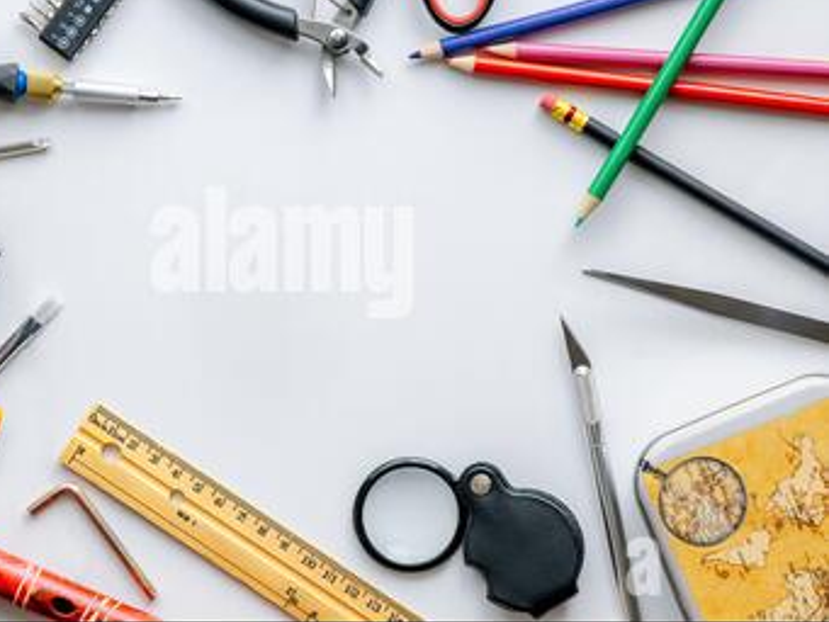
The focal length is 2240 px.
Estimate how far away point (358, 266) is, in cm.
90.3
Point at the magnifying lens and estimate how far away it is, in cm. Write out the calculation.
Pixel: (472, 526)
Edges: (358, 492), (579, 567)
Size in the image = √((579 - 358)² + (567 - 492)²) = 233 px
Real size ≈ 9.3 cm
Depth = focal length × real size / size in the image = 2240 × 9.3 / 233 = 89.4 cm
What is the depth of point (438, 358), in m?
0.91
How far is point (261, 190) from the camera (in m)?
0.90
